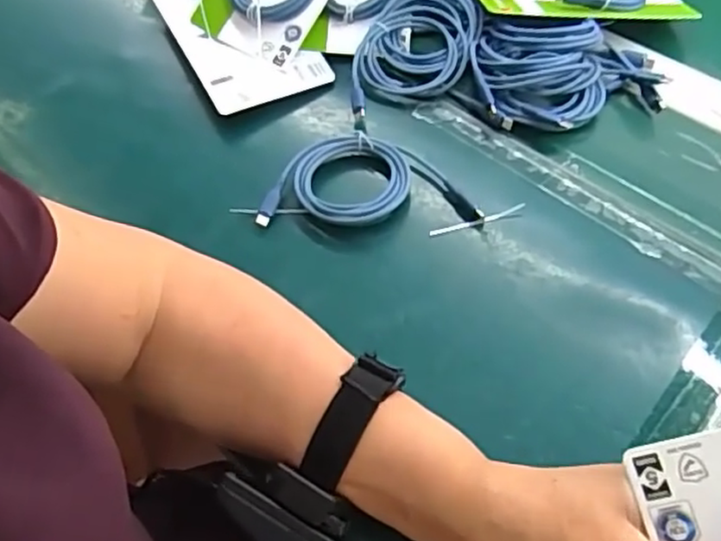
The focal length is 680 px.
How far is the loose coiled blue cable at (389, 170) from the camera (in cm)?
48.2
